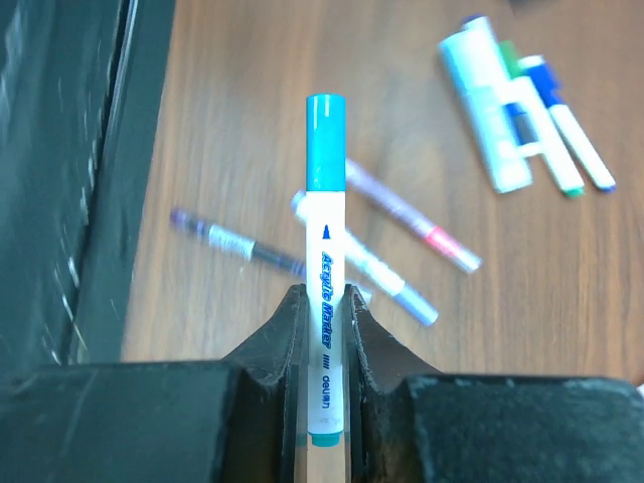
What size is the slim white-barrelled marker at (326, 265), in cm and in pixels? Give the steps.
True size ≈ 11.6 cm
Edges: (326, 94), (326, 446)
Size in pixels = 446 − 94 = 352 px
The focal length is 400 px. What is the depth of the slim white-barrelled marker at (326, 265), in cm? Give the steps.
Distance = focal length × true size ÷ size in pixels = 400 × 11.6 ÷ 352 = 13.2 cm
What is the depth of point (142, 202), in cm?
26.8
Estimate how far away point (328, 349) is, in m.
0.133
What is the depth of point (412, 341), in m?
0.265
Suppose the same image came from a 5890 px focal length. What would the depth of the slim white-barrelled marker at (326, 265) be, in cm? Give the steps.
Distance = focal length × true size ÷ size in pixels = 5890 × 11.6 ÷ 352 = 194.1 cm
